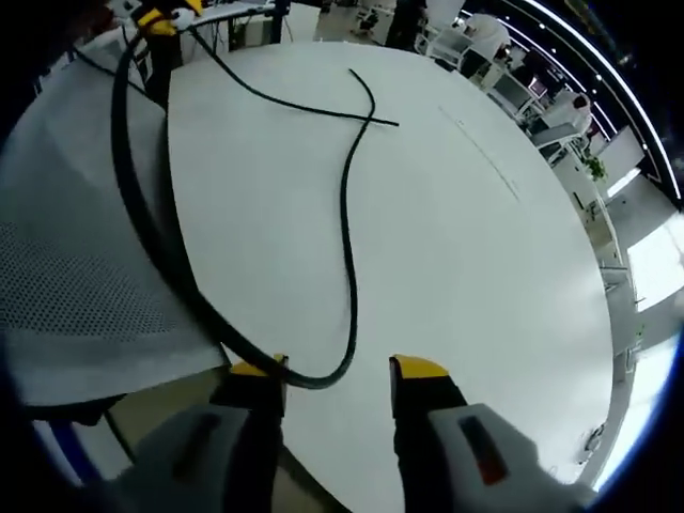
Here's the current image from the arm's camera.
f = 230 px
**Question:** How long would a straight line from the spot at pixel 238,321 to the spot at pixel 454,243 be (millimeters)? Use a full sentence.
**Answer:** The real-world distance between the spot at pixel 238,321 and the spot at pixel 454,243 is approximately 265 mm.

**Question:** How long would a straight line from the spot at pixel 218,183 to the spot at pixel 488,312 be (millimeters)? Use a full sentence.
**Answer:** The real-world distance between the spot at pixel 218,183 and the spot at pixel 488,312 is approximately 372 mm.

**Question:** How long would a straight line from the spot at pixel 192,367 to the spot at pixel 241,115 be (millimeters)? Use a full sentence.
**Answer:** The real-world distance between the spot at pixel 192,367 and the spot at pixel 241,115 is approximately 335 mm.

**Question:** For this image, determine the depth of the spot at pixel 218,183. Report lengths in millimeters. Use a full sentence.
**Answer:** The spot at pixel 218,183 has a depth from the camera of 224 mm.

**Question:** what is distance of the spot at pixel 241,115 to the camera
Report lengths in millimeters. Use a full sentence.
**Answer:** The estimated depth of the spot at pixel 241,115 from the camera is 269 mm.

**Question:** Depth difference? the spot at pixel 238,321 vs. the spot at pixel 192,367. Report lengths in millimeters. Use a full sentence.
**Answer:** Depth-wise, the spot at pixel 238,321 exceeds the spot at pixel 192,367 by 52 mm.

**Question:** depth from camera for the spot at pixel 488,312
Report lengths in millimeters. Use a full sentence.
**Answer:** The distance from the camera to the spot at pixel 488,312 is 245 mm.

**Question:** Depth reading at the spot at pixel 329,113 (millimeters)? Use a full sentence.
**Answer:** The distance from the camera to the spot at pixel 329,113 is 306 mm.

